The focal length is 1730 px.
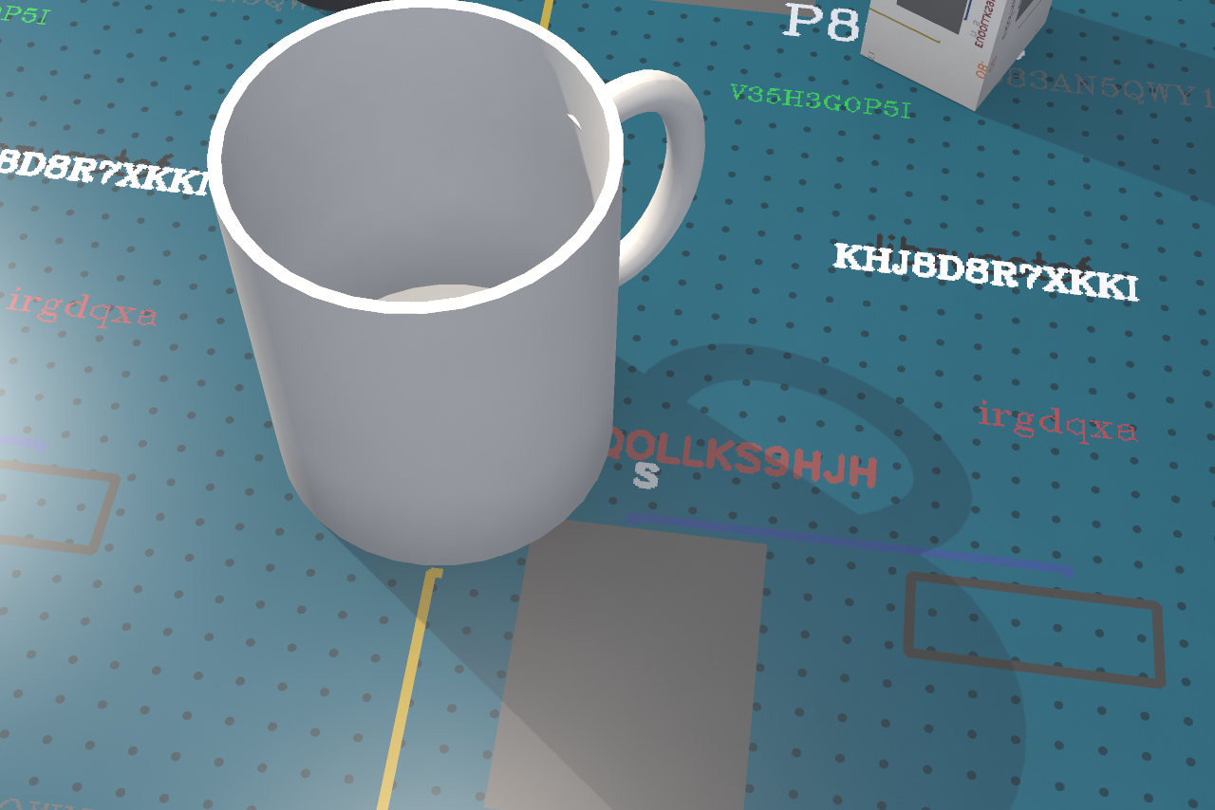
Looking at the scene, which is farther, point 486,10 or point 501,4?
point 501,4

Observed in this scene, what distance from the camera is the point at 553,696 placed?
16.87 inches

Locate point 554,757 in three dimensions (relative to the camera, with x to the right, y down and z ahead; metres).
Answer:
(-0.013, 0.085, 0.420)

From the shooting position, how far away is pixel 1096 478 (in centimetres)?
46.6

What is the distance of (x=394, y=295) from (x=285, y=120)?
89 mm

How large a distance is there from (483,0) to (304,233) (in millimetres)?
149

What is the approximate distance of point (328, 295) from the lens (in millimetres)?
356

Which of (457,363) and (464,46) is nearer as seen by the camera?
(457,363)

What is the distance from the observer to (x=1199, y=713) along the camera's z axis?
1.408 feet

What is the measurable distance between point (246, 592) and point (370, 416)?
0.261 feet

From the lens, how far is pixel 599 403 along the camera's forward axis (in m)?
0.431

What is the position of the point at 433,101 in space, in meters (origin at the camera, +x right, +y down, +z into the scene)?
(-0.043, -0.075, 0.428)

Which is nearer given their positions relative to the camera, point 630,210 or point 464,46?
point 464,46

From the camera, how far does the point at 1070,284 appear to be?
1.643ft

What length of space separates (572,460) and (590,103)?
0.092 meters

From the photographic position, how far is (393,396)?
0.381 metres

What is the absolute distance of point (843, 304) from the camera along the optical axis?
495 millimetres

